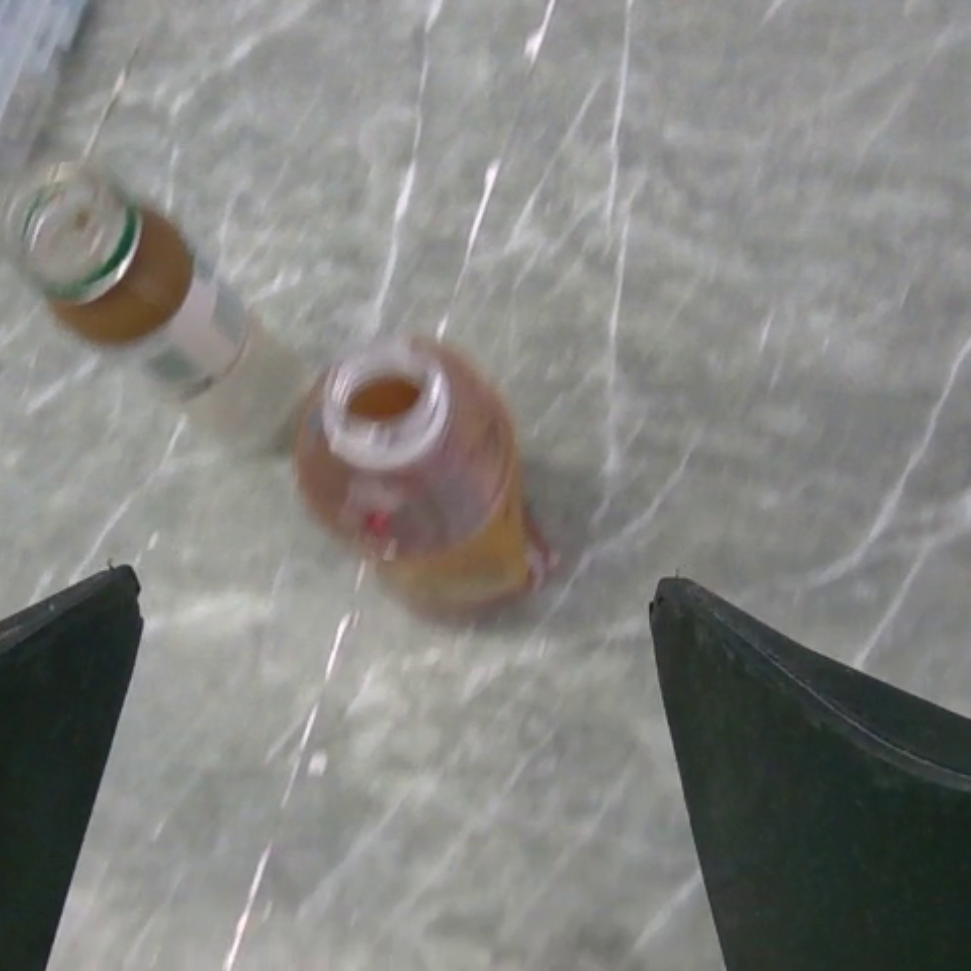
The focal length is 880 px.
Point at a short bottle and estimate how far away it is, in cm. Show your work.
Location: (142, 302)
Opposite edges: (122, 354), (195, 258)
Size in pixels = √((195 − 122)² + (354 − 258)²) = 121 px
Real size ≈ 4.0 cm
Distance from the camera = focal length × real size / size in pixels = 880 × 4.0 / 121 = 29.1 cm
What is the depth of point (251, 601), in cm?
39.2
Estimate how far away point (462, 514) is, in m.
0.242
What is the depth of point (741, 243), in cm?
39.1
